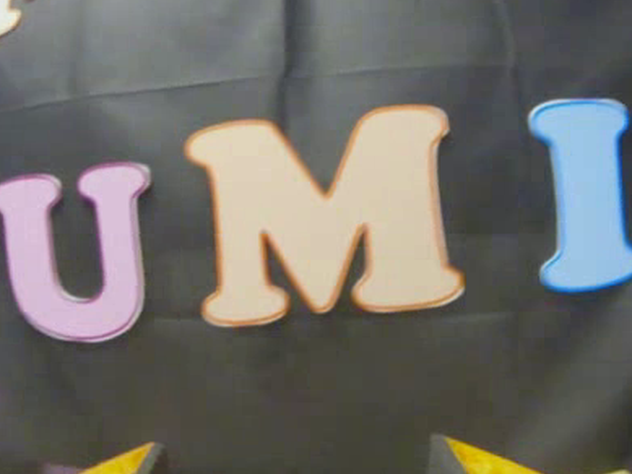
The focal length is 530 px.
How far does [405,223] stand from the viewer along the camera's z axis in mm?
684

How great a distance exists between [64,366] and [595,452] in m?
0.826

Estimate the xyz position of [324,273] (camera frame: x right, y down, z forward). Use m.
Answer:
(0.011, 0.054, 0.690)

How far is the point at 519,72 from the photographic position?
0.687 metres

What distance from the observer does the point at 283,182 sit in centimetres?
69.8

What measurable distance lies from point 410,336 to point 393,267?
10.9 cm

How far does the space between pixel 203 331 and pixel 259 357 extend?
3.40 inches

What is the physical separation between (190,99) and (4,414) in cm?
66.7

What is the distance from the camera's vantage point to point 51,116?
0.765m

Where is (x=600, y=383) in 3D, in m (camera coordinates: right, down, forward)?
(0.411, 0.240, 0.661)

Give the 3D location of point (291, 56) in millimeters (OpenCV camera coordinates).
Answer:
(-33, -296, 718)

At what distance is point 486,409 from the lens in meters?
0.674

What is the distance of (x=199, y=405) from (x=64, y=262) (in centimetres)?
31.7

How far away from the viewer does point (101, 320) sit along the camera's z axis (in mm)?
725

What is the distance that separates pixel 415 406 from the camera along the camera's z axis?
679mm

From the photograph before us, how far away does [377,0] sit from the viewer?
0.715 metres

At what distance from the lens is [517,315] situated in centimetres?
67.4

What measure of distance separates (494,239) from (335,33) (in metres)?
0.400
